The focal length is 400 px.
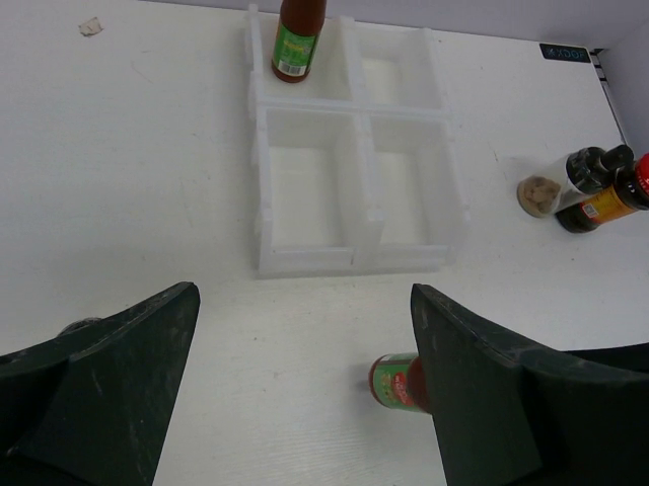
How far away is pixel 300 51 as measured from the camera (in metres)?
0.484

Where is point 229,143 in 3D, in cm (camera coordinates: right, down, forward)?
(-10.9, -12.9, 49.6)

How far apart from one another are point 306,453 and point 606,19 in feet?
2.770

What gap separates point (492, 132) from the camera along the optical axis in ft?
2.009

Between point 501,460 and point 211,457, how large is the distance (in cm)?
38.6

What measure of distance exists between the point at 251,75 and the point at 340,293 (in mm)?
270

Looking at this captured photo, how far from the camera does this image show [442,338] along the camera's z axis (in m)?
0.111

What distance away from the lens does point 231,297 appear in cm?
44.3

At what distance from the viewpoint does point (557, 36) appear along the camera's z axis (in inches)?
27.74

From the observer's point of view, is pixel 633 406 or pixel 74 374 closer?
pixel 633 406

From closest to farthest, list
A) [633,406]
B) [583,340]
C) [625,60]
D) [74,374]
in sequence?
[633,406]
[74,374]
[583,340]
[625,60]

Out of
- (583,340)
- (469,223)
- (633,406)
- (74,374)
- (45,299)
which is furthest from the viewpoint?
(583,340)

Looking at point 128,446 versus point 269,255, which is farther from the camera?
point 269,255

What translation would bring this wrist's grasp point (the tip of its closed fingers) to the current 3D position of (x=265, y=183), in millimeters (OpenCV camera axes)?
(-48, -81, 259)

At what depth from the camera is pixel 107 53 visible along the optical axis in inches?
19.26

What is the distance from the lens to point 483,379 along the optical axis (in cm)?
8.4

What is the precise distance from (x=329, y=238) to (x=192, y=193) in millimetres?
171

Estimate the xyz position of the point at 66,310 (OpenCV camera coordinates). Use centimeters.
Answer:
(-25.3, 6.4, 39.8)

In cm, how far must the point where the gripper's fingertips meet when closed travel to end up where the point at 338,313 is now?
32.6

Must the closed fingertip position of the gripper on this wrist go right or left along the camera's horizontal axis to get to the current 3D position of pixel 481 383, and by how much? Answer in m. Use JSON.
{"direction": "right", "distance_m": 0.041}

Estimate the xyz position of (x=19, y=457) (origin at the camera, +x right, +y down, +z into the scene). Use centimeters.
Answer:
(-5.0, 3.5, 6.6)

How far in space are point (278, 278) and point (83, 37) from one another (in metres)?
0.385

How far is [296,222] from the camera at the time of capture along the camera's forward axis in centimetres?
48.6

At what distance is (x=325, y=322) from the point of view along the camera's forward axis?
461 millimetres

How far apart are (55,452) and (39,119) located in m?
0.493

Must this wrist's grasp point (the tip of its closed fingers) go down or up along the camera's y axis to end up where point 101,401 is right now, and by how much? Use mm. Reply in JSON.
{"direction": "down", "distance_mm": 17}

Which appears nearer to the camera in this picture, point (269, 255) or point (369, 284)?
point (269, 255)
